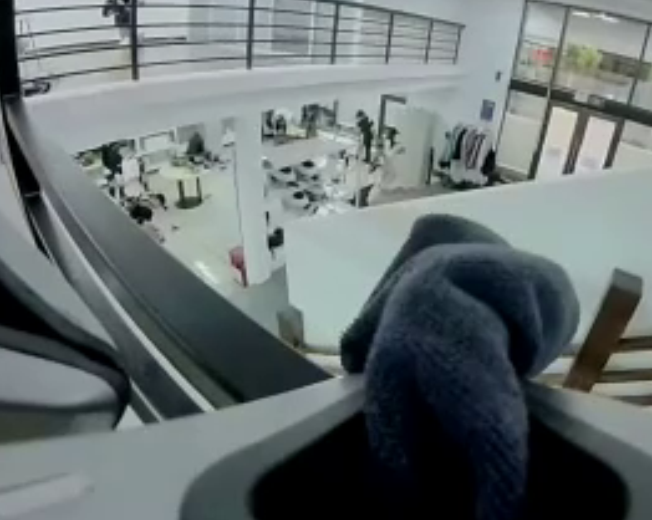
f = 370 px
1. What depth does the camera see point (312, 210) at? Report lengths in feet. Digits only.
18.3
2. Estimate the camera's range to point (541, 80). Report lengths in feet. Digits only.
19.4
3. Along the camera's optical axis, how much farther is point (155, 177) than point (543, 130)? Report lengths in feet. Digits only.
4.2
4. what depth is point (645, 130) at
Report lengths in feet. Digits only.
16.1
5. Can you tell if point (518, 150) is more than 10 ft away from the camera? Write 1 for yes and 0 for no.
1
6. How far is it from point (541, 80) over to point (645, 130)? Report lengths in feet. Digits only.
7.6
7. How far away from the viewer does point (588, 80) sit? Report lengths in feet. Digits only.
17.3
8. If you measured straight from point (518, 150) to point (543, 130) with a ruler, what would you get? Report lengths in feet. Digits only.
2.3
